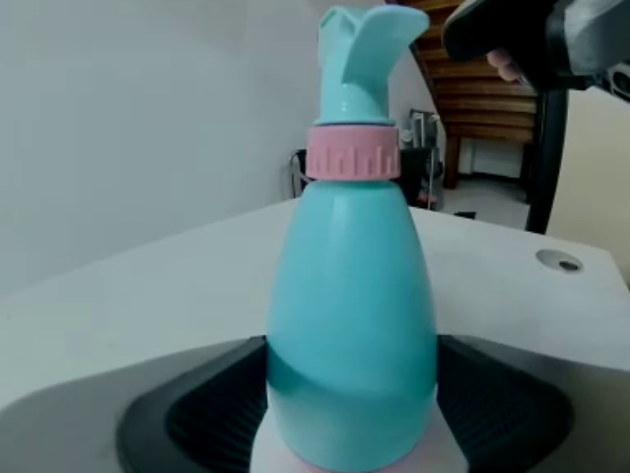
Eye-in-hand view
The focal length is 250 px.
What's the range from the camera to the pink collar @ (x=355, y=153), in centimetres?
6.4 centimetres.
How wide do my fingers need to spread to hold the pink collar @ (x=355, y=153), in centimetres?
1.5 centimetres.
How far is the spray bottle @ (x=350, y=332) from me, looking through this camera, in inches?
2.5 inches.
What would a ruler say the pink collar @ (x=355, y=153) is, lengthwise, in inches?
1.0 inches.
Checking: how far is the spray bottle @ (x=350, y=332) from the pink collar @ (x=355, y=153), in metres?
0.048 metres.
